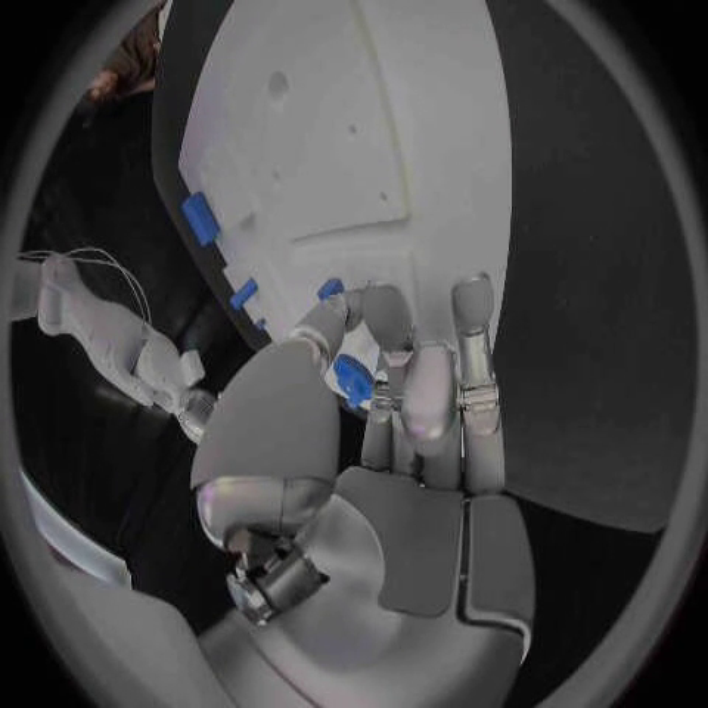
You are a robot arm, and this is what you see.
- Could you estimate how far the point at x=460, y=269 is from the camera? Tell me briefly.
- 9.4 cm from the camera.
- Taking 10 cm as the threshold, is the point at x=303, y=258 beyond it from the camera? (yes/no)
- Yes
- How far back from the lens is the point at x=291, y=236? Tell me briefly.
- Close to 14.3 cm.
- Now determine: the point at x=508, y=286 or the point at x=267, y=236, which is farther from the camera? Answer in a sentence.
- The farther one is the point at x=267, y=236.
- dist the point at x=267, y=236 to the point at x=291, y=236? Tell me briefly.
- Around 4.8 cm, point to point.
- Tell me how much more distant the point at x=400, y=239 is than the point at x=490, y=198. Answer in a sentence.
- Depth difference is 4.0 cm.
